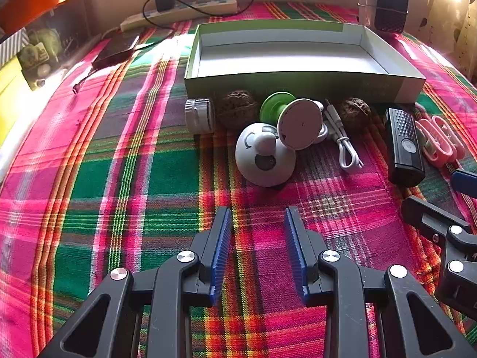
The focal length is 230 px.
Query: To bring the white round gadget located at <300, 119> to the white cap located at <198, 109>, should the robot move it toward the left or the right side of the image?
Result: left
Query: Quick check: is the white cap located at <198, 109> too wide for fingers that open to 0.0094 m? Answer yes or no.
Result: yes
